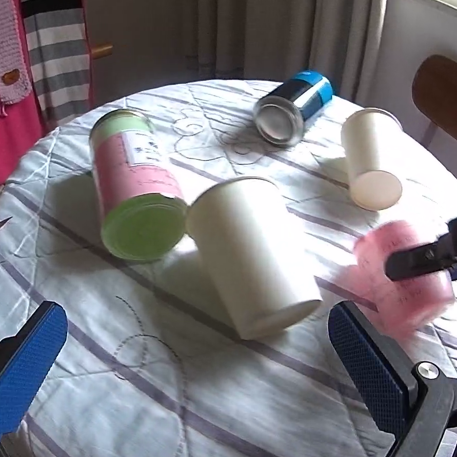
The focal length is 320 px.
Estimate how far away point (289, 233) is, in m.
0.188
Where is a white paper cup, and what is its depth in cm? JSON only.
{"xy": [372, 133], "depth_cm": 26.3}
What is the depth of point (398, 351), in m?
0.072
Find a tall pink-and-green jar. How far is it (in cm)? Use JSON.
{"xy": [144, 206], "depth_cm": 20.3}
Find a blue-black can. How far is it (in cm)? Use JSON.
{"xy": [283, 114], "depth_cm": 31.7}
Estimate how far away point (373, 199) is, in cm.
26.0
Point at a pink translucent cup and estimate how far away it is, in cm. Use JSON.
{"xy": [406, 304], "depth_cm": 15.8}
